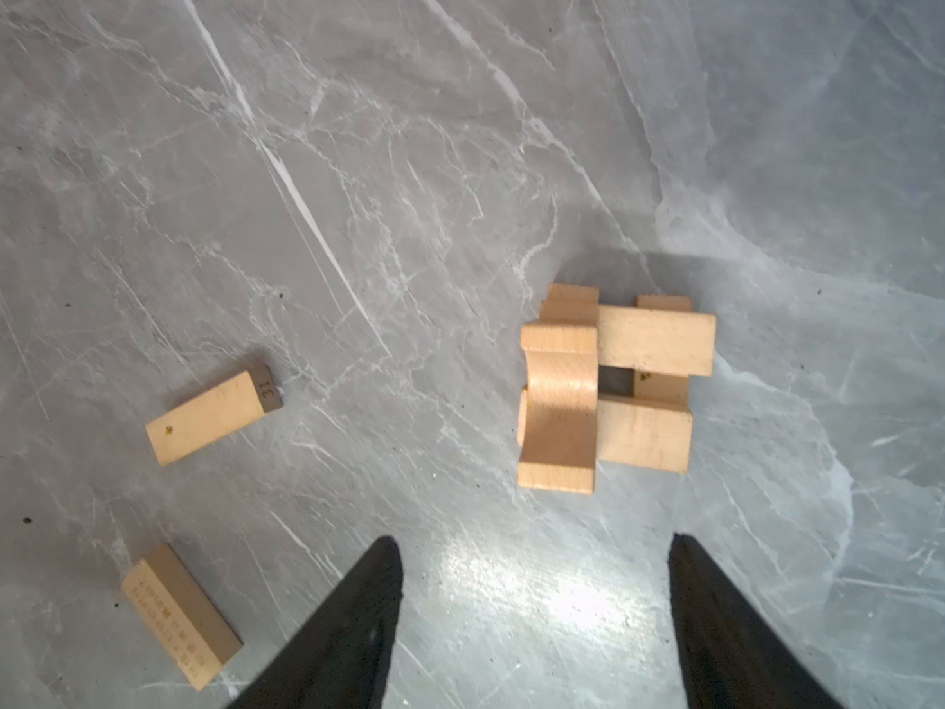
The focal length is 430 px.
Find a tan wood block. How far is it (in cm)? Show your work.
Pixel: (198, 640)
Endpoints: (140, 561), (220, 670)
Size in the image = √((220 - 140)² + (670 - 561)²) = 135 px
Actual size ≈ 7.4 cm
Distance from the camera = focal length × actual size / size in the image = 430 × 7.4 / 135 = 23.6 cm
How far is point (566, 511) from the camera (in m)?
0.223
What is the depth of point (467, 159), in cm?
22.6
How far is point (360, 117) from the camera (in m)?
0.235
